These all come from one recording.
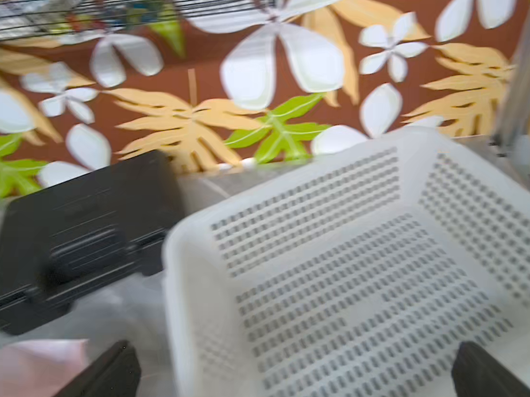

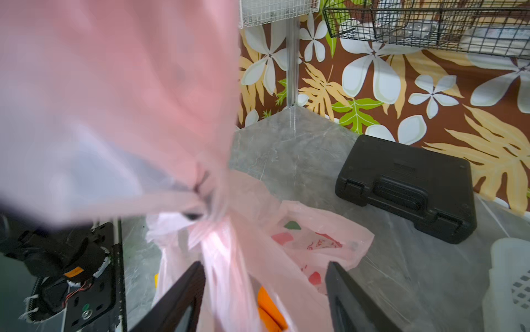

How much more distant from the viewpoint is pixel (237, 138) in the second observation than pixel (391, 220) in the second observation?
28.5 centimeters
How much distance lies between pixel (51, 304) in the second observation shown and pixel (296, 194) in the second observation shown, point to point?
50.7 centimeters
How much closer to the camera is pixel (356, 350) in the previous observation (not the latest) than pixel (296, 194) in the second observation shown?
13.1 centimeters
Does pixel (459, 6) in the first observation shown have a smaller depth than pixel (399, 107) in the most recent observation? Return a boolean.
True
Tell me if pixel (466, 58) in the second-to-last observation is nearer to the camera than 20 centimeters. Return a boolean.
False
